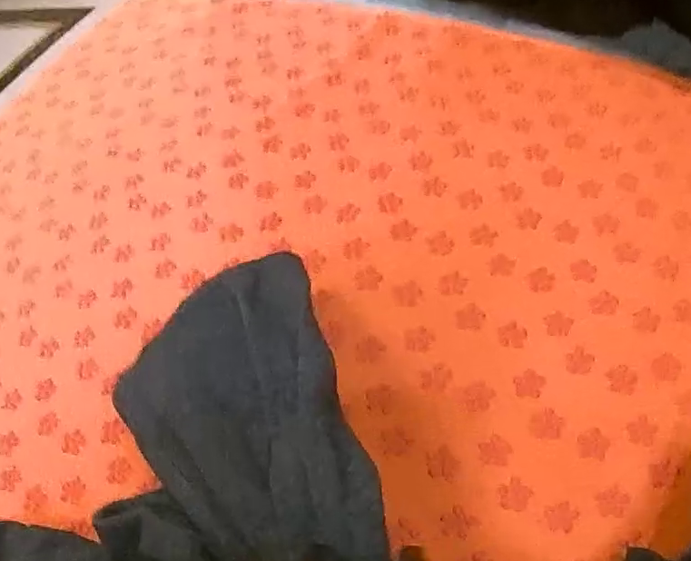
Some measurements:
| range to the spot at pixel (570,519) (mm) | 202 |
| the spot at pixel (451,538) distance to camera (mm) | 205 |
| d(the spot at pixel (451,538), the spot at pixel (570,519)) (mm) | 40 |
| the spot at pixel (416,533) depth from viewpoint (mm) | 208 |
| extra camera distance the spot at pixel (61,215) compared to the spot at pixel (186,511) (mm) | 170 |
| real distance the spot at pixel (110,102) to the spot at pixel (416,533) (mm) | 331 |
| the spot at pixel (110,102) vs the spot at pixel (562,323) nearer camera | spot at pixel (562,323) |
